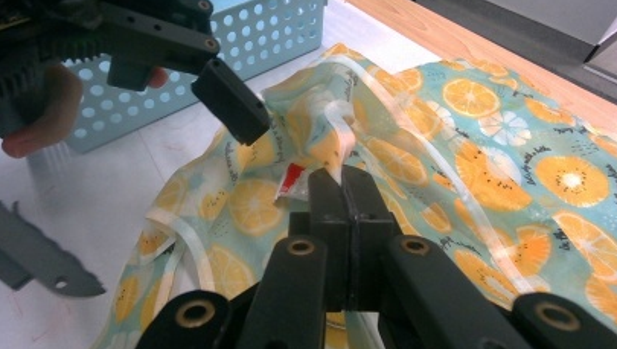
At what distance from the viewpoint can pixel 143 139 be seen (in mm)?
297

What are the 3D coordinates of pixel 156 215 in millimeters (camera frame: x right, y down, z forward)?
(-99, 27, 214)

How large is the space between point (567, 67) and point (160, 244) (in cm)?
160.4

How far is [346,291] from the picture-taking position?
0.272 ft

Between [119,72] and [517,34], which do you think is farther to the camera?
[517,34]

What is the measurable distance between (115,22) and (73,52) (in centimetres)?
2.0

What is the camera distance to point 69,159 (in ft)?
0.937

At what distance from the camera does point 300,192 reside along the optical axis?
0.777 ft

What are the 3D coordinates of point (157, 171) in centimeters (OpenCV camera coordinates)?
(-12.6, -0.2, 27.5)

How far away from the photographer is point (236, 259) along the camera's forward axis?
222mm

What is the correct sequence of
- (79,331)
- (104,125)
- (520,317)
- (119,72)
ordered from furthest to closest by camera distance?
(104,125)
(79,331)
(119,72)
(520,317)

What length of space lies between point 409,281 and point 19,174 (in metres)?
0.342

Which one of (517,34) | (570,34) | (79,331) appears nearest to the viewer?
(79,331)

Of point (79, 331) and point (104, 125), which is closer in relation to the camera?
point (79, 331)

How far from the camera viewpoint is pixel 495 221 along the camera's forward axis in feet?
0.750

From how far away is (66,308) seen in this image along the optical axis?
0.687ft

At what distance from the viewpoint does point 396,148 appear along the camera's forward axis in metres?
0.239

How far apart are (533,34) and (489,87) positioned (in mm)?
1420

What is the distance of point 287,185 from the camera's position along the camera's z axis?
0.243 meters

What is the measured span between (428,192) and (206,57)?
17.0 cm

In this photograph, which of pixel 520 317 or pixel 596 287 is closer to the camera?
pixel 520 317

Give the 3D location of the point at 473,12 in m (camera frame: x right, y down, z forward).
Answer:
(0.778, -0.764, 1.561)

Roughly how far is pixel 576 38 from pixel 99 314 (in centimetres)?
170.6
